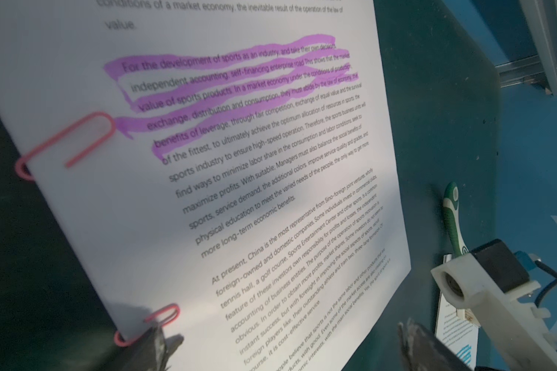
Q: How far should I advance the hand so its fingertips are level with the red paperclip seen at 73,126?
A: ~1.7 centimeters
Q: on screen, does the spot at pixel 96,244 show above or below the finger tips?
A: above
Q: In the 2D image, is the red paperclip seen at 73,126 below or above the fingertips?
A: above
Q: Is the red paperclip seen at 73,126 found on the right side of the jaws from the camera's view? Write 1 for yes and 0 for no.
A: 0
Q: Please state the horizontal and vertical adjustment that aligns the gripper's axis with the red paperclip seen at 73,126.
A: 6.8 centimeters left / 6.9 centimeters up
